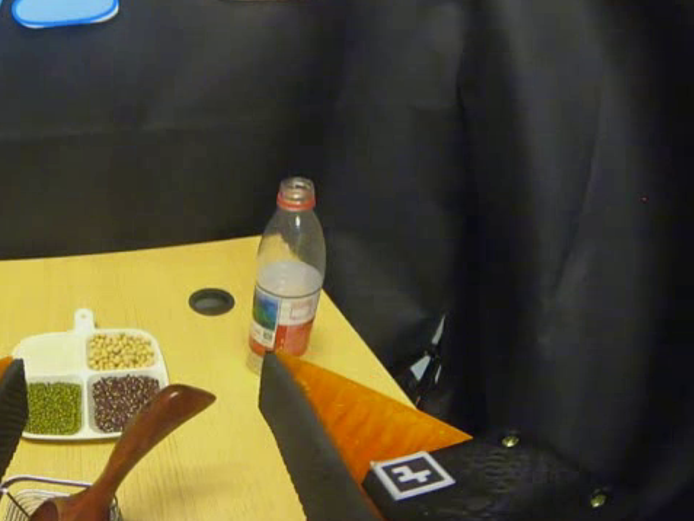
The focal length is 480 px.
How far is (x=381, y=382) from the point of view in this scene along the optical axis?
46.3cm

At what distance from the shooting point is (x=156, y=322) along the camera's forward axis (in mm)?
473

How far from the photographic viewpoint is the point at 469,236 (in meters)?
0.772

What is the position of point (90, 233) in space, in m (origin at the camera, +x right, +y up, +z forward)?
(-0.357, 0.036, 0.583)

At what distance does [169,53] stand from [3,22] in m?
0.228

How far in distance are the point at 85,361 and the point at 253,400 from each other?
0.167 meters

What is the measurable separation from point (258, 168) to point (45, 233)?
0.329 meters

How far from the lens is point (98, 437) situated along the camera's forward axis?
326mm

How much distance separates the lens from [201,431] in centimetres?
37.1

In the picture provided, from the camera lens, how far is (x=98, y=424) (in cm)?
33.7

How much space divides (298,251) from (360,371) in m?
0.176

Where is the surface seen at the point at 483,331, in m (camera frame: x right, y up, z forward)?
(0.242, -0.140, 0.767)

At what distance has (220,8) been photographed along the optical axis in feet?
1.683

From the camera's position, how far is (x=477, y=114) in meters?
0.671

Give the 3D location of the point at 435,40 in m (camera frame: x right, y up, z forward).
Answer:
(0.165, 0.354, 0.638)

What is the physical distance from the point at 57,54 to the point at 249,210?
1.233 ft

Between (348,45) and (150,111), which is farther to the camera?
(348,45)

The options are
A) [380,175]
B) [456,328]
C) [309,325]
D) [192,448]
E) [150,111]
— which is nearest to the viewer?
[192,448]

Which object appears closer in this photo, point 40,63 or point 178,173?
point 40,63

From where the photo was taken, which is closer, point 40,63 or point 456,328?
point 40,63

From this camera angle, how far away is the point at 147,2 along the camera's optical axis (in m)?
0.463

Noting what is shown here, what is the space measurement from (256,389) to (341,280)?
38.3 centimetres

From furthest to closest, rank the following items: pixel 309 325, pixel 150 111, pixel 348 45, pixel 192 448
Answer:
pixel 348 45
pixel 150 111
pixel 309 325
pixel 192 448
